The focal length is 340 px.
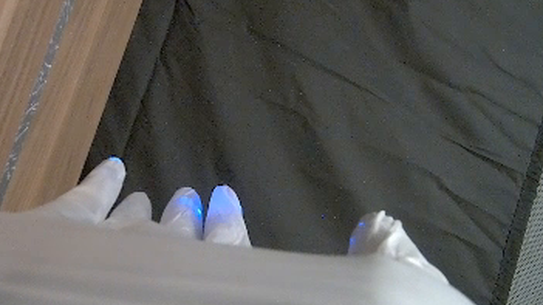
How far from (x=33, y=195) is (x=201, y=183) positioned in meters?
0.276

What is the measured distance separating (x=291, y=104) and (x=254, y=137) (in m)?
0.087

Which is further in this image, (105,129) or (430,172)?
(430,172)

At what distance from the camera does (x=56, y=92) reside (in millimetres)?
300

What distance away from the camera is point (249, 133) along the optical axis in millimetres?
597

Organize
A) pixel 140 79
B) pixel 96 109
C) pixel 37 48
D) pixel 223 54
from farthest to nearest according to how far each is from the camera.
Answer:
pixel 223 54 → pixel 140 79 → pixel 96 109 → pixel 37 48

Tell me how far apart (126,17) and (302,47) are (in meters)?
0.310

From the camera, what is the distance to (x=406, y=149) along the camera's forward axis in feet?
2.317

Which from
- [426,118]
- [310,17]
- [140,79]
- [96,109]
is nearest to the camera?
[96,109]

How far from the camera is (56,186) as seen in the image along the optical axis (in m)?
0.384

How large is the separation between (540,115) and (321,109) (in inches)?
18.57

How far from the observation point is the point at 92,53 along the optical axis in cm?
36.9

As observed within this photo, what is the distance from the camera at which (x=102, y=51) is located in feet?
1.334

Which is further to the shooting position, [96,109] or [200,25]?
[200,25]

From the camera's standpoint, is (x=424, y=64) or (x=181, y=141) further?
(x=424, y=64)

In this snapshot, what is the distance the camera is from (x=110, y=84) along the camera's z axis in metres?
0.502

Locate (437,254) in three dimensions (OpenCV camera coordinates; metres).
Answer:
(0.297, 0.180, 0.712)

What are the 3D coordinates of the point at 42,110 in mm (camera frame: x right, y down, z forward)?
(-206, -36, 277)

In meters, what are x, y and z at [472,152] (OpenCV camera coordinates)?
(0.370, 0.005, 0.761)

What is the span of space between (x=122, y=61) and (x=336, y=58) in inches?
14.78

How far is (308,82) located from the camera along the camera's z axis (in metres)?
0.646

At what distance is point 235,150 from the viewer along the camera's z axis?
585 mm

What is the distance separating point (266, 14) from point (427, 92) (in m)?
0.335
